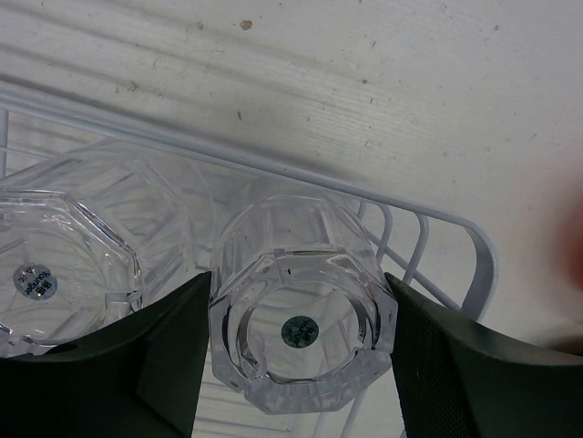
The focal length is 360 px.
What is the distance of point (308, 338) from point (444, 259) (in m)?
0.148

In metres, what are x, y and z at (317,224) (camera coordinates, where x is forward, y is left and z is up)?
(0.134, -0.007, 0.000)

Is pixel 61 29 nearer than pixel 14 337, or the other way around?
pixel 14 337

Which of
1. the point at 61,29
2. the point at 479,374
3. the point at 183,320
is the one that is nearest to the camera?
the point at 479,374

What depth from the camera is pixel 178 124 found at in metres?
0.200

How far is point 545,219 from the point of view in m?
0.233

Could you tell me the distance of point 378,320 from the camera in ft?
0.398

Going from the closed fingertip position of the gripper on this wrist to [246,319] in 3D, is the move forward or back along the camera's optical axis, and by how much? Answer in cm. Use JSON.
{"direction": "back", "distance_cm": 3.4}

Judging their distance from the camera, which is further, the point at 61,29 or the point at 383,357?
the point at 61,29

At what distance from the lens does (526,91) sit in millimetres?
207

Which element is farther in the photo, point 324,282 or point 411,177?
point 411,177

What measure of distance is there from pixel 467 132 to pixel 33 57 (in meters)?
0.243

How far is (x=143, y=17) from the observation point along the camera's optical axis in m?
0.183

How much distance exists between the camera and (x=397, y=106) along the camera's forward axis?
205 mm

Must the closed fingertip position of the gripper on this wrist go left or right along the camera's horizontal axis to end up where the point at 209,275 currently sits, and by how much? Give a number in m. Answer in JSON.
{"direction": "left", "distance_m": 0.034}

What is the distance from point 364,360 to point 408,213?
0.124 metres

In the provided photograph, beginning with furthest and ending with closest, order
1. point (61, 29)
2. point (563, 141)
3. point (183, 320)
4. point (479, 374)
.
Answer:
point (563, 141), point (61, 29), point (183, 320), point (479, 374)

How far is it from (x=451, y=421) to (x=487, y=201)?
18.1 centimetres

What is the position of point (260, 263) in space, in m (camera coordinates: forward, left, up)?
(0.112, 0.012, -0.012)

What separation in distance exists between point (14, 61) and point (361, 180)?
0.650 ft

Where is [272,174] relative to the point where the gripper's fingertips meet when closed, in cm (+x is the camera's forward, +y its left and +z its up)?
(6.1, 1.4, 4.7)

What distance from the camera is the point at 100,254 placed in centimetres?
10.5

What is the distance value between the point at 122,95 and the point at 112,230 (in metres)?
0.120

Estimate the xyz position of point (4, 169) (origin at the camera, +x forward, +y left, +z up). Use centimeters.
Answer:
(20.1, 16.7, 3.1)

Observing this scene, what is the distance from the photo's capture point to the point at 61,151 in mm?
200

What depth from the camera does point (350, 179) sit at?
21.7 centimetres

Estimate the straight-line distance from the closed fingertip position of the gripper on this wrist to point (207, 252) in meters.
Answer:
0.093
